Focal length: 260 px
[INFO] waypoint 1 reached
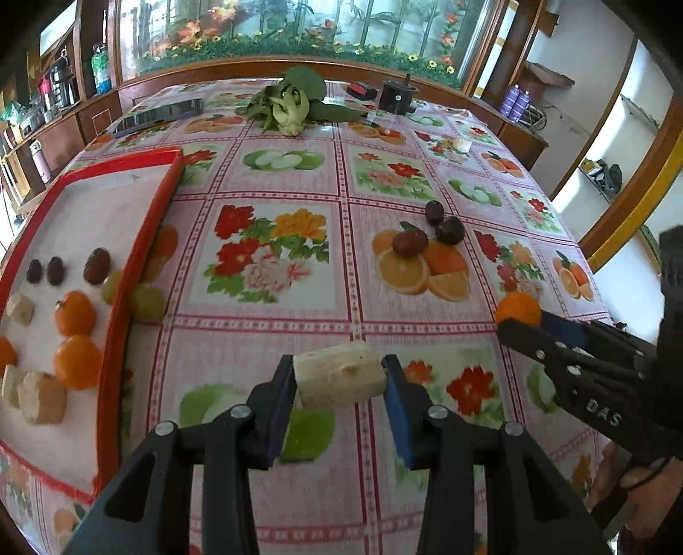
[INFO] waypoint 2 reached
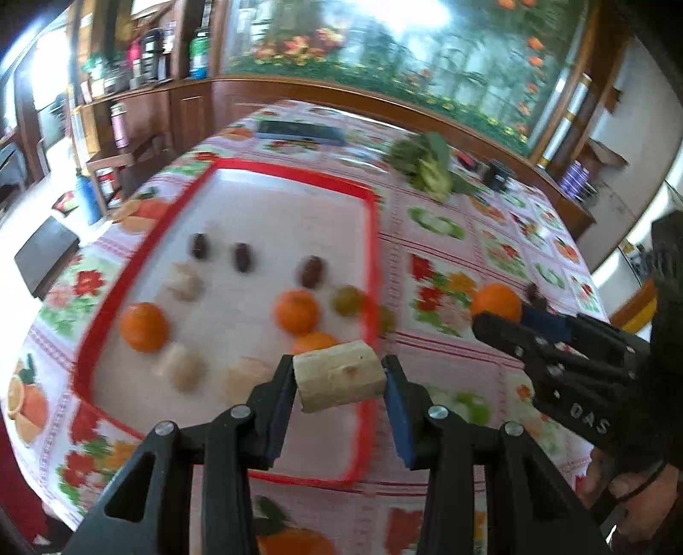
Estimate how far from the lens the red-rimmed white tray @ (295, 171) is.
28.3 centimetres
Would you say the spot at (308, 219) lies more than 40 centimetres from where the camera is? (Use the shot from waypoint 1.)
No
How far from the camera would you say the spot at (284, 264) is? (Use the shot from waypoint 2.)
23.0 centimetres
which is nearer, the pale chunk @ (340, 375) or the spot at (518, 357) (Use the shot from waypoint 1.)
The pale chunk @ (340, 375)
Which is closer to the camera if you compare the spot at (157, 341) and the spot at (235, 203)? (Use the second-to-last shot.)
The spot at (157, 341)
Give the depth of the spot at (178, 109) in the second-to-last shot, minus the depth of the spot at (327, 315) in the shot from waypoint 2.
8.8 centimetres
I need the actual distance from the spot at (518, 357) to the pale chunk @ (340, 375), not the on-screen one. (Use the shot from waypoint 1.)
16.3 centimetres
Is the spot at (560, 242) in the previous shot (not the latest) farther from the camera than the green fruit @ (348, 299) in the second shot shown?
Yes
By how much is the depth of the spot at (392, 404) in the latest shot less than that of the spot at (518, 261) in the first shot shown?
14.3 centimetres
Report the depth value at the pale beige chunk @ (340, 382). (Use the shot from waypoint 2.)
9.9 centimetres
